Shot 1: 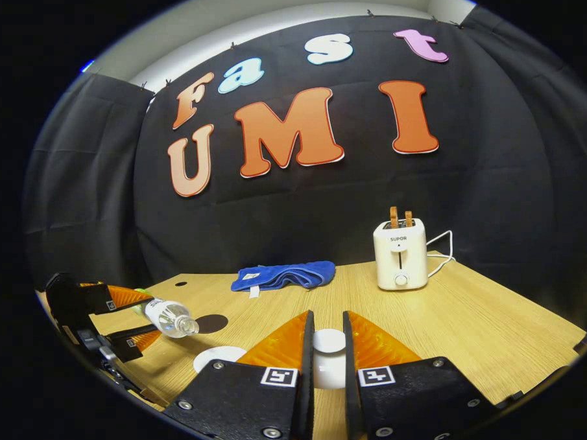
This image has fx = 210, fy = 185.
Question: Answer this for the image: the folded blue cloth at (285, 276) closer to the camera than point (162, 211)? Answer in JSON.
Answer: {"estimate": true}

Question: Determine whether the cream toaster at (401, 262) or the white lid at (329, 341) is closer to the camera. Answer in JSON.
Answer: {"estimate": "white lid"}

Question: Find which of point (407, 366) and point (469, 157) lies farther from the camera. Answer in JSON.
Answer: {"estimate": "point (469, 157)"}

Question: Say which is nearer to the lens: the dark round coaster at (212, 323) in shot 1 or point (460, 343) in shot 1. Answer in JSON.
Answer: {"estimate": "point (460, 343) in shot 1"}

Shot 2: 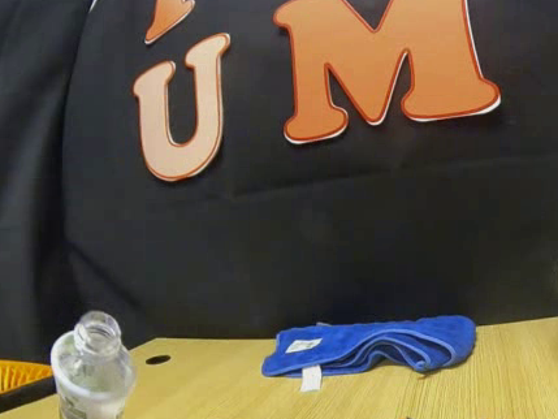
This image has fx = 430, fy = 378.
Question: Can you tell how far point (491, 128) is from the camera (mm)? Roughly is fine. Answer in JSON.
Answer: {"estimate_mm": 539}

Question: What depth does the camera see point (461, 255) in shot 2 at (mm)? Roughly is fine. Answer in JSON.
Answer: {"estimate_mm": 587}

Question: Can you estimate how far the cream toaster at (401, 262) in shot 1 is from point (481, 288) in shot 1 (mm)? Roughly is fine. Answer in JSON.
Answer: {"estimate_mm": 199}

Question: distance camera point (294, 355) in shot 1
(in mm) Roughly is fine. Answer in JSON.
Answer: {"estimate_mm": 88}

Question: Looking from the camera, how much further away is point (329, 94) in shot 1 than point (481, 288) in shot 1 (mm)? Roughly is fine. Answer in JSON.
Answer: {"estimate_mm": 302}

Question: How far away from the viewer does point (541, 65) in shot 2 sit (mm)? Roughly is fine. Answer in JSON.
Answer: {"estimate_mm": 483}

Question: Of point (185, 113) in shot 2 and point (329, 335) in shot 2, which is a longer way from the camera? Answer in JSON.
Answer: {"estimate": "point (185, 113) in shot 2"}

